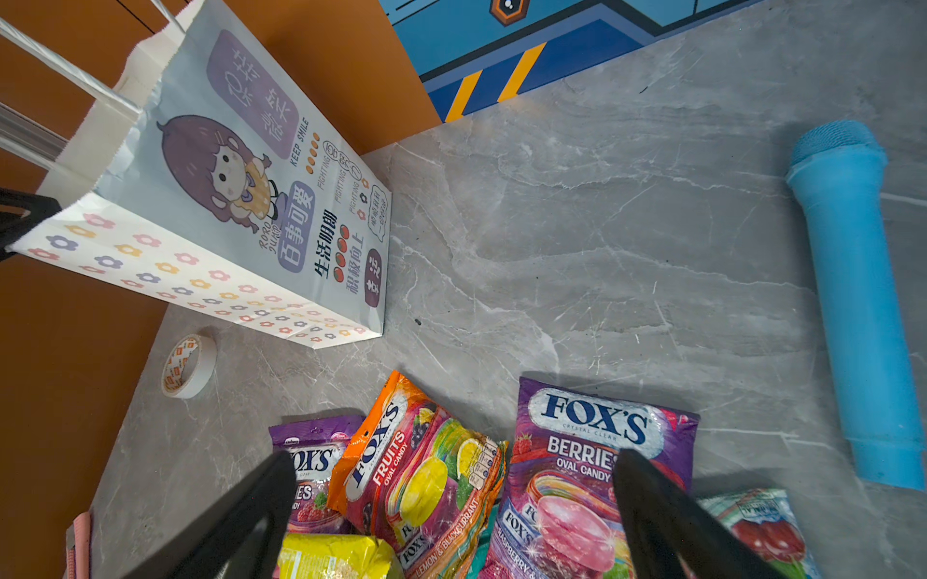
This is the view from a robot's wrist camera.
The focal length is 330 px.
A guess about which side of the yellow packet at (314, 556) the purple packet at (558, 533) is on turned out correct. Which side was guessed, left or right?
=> right
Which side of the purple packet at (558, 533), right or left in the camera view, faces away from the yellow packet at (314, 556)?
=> right
